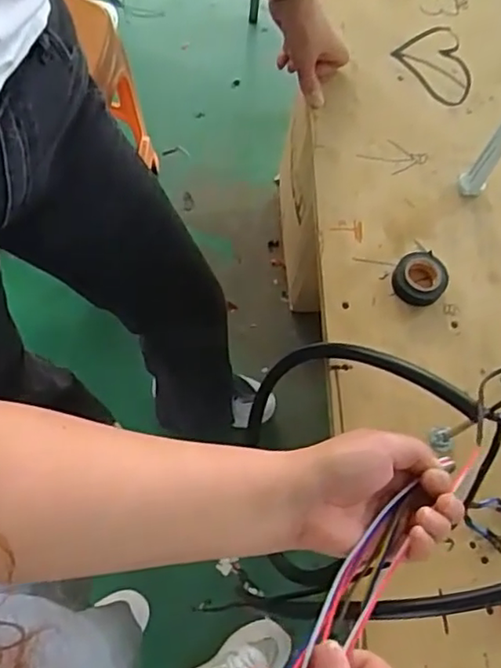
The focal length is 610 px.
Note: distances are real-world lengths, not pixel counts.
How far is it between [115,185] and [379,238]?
0.306m

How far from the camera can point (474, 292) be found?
63.3 centimetres

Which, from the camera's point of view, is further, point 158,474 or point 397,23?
point 397,23

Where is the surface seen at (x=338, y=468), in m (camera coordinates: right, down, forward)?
(0.050, 0.077, 0.345)

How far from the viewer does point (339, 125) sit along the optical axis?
0.690 meters

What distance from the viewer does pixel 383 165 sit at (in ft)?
2.242

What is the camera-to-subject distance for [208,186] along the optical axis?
4.901 ft

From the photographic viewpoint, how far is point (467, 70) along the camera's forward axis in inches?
29.06

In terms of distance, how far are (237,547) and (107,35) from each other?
1071mm

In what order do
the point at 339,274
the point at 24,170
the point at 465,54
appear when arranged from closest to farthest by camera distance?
the point at 24,170 < the point at 339,274 < the point at 465,54

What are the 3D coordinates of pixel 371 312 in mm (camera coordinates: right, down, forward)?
(121, -21, 613)

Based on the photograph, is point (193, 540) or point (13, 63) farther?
point (13, 63)

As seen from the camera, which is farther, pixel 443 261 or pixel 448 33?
pixel 448 33

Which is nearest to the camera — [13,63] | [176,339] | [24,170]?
[13,63]

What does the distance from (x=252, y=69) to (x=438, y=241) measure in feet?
3.777

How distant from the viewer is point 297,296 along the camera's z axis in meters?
1.299

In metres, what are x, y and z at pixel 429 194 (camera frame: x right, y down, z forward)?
(0.194, -0.152, 0.668)

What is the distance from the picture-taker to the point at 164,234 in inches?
30.78

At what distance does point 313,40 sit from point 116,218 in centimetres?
29.9

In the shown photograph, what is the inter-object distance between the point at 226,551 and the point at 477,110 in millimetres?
615

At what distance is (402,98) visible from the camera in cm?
72.4

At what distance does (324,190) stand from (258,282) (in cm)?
76.4

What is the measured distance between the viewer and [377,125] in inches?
27.58
